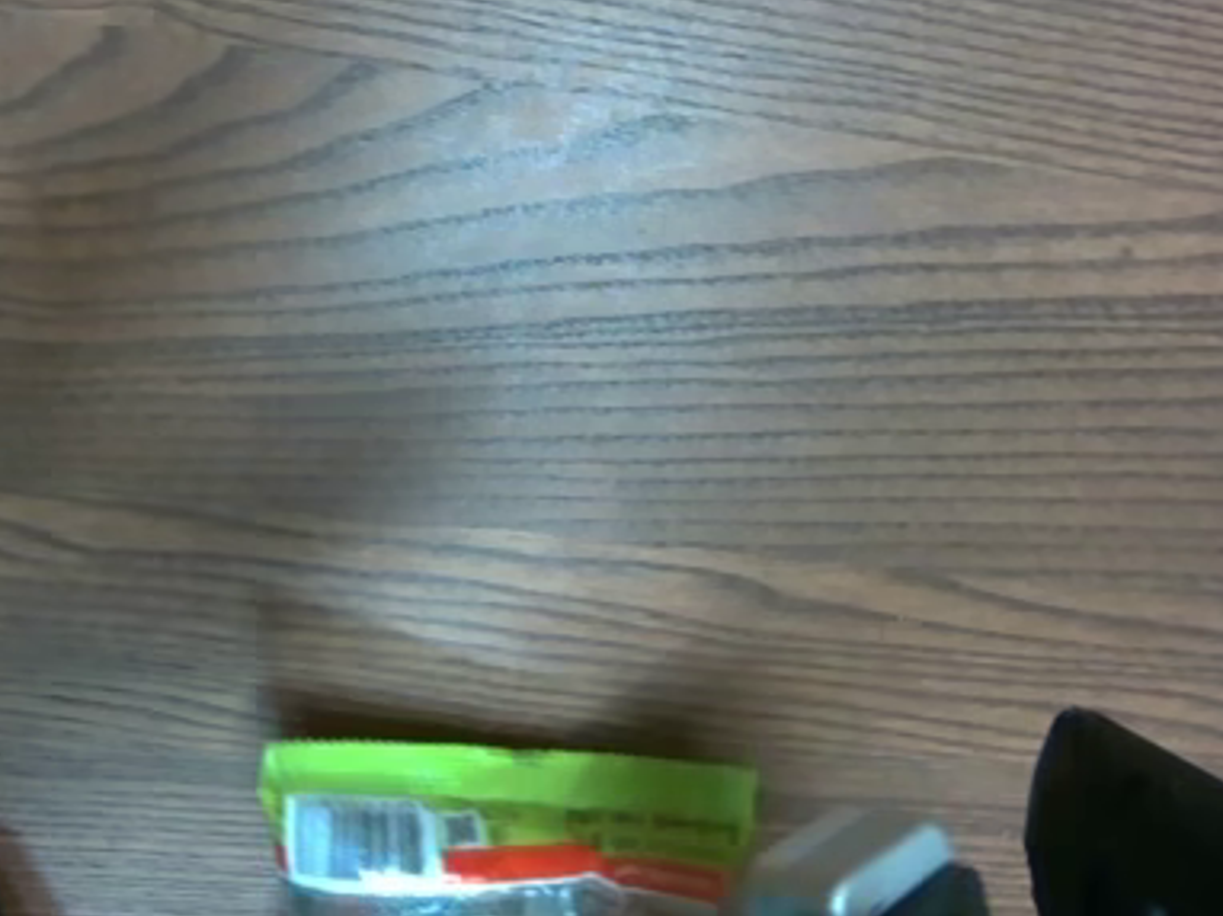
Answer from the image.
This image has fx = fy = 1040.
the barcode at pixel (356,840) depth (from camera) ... 11.1 inches.
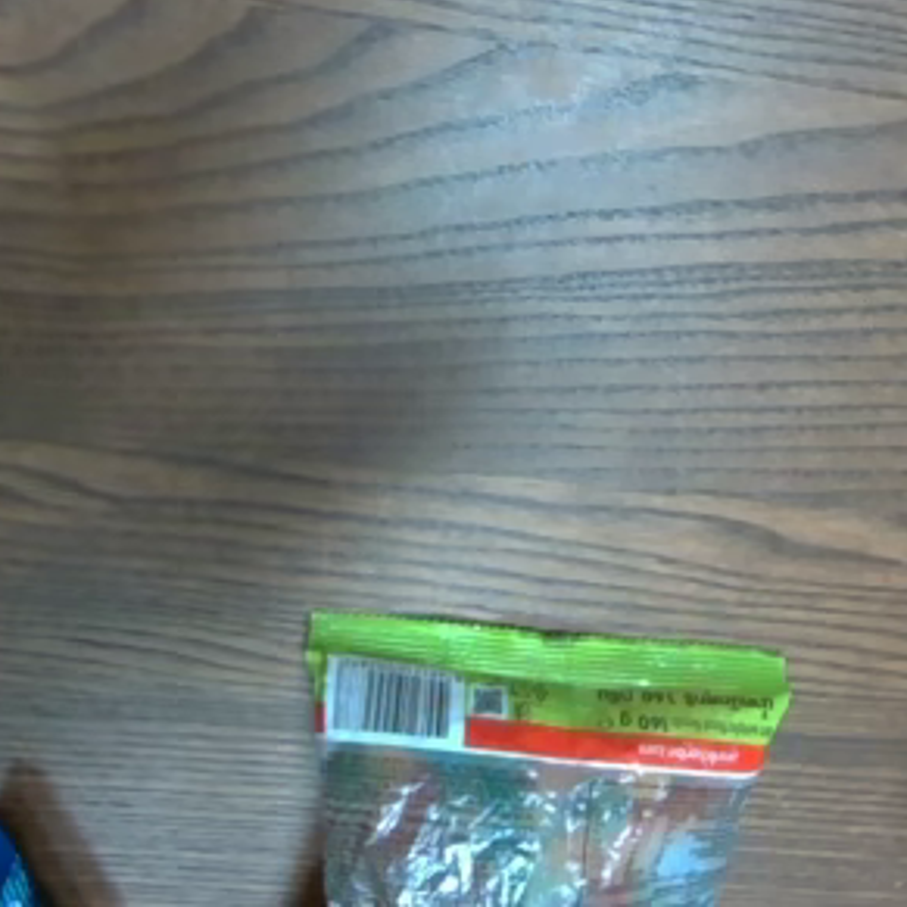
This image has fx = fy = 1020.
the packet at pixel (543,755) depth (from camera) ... 10.8 inches.
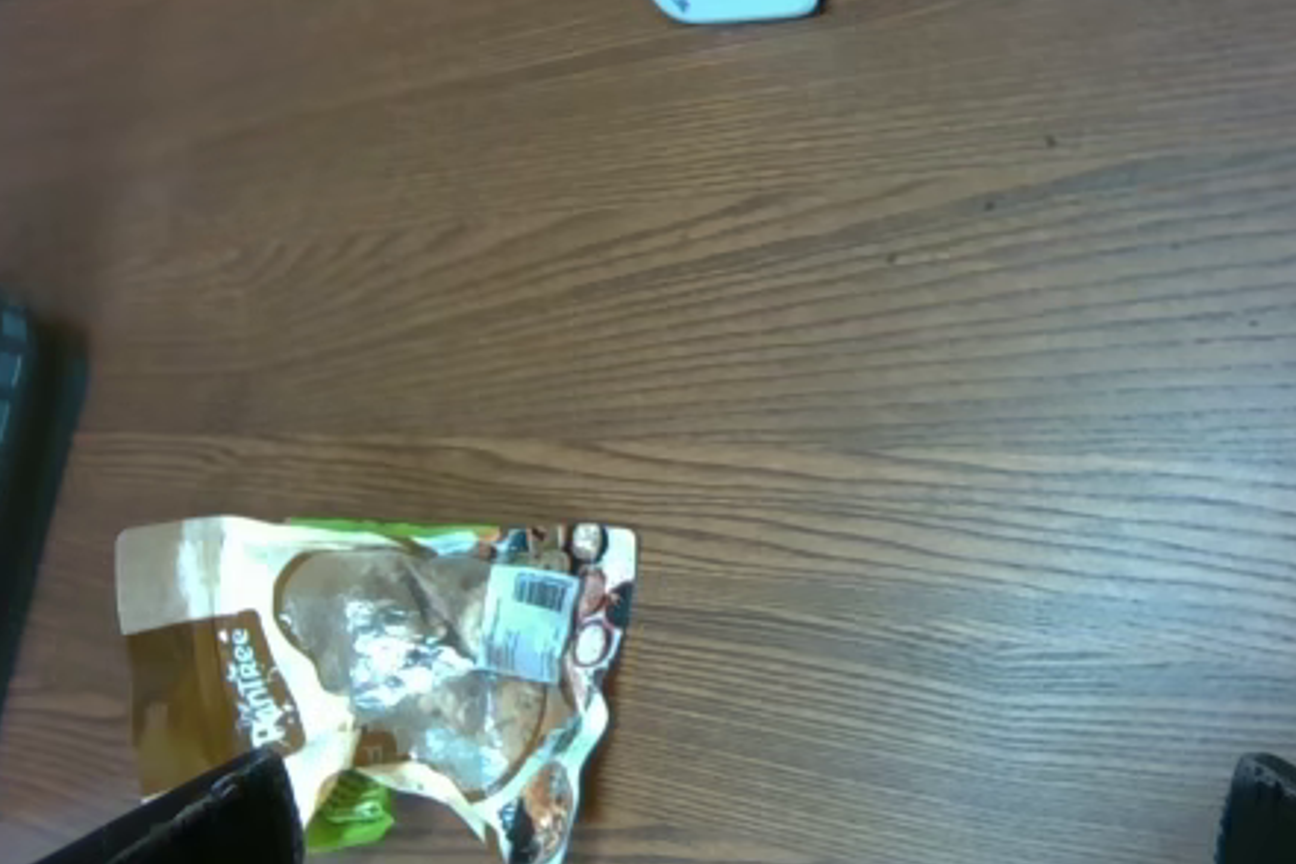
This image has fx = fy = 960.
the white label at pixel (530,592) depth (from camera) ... 17.5 inches.
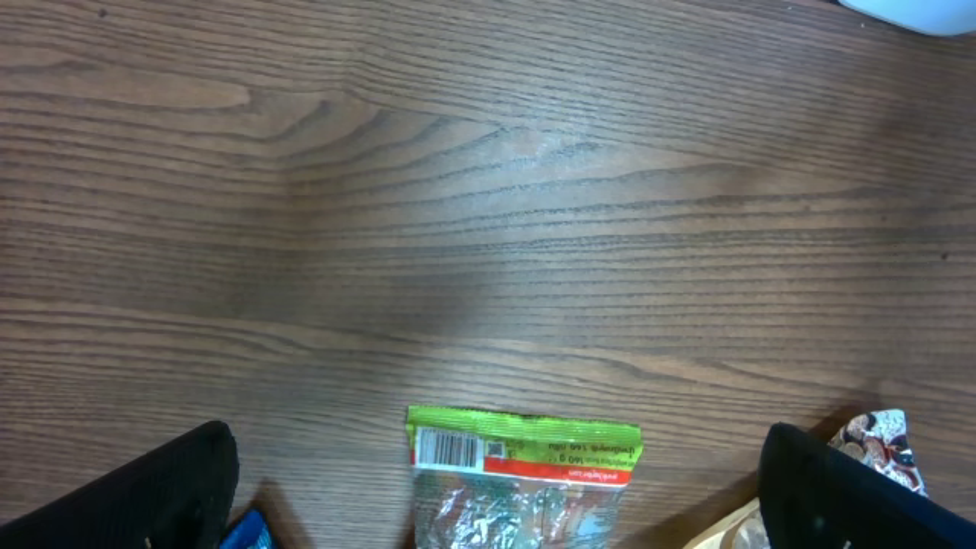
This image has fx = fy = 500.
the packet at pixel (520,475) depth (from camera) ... 10.8 inches.
